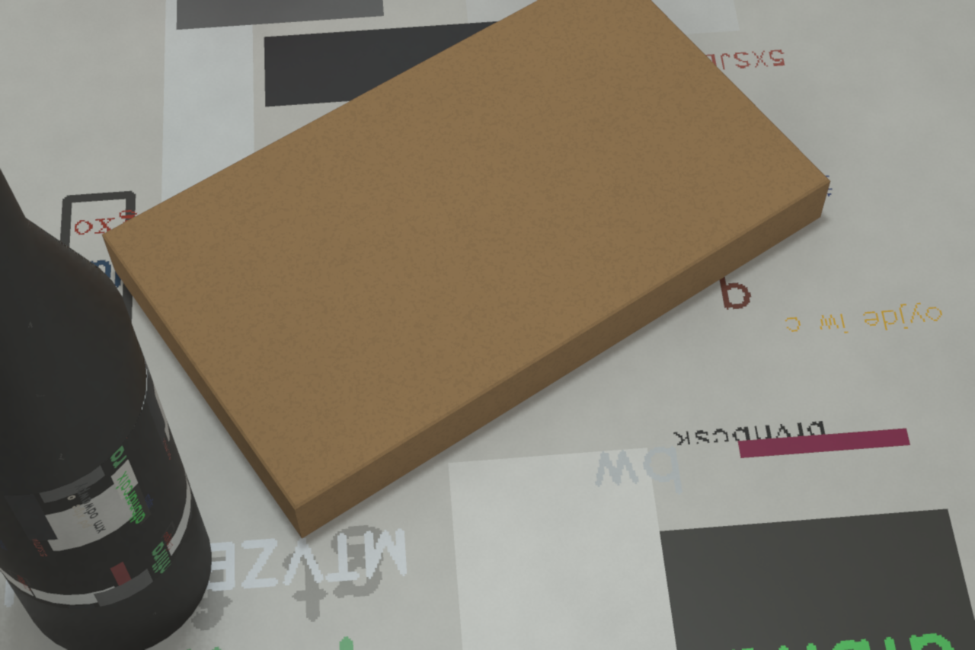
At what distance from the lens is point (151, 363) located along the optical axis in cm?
57.4

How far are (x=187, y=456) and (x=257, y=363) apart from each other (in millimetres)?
40

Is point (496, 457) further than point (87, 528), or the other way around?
point (496, 457)

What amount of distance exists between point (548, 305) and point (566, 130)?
7.2 centimetres

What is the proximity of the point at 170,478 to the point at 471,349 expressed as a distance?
11.9 centimetres

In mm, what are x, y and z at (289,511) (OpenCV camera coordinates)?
(-62, 59, 533)

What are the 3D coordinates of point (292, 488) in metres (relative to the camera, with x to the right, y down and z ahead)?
(-0.060, 0.050, 0.524)

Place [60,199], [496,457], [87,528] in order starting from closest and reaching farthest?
[87,528], [496,457], [60,199]

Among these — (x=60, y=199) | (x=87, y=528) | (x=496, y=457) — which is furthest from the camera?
(x=60, y=199)

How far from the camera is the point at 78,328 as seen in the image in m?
0.398

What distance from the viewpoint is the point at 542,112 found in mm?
599

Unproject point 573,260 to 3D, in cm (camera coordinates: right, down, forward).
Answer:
(2.9, -2.1, 56.7)

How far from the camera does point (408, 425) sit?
535 mm

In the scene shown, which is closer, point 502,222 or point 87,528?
point 87,528

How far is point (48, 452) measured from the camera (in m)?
0.408

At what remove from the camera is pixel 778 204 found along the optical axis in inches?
22.75

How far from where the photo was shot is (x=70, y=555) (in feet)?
1.493

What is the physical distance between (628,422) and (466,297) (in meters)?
0.068

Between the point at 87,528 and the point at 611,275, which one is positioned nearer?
the point at 87,528

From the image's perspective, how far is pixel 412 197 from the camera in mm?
580

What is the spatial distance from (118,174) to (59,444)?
0.226 meters

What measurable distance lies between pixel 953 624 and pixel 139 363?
26.3 centimetres

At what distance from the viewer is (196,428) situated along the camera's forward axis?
22.10 inches
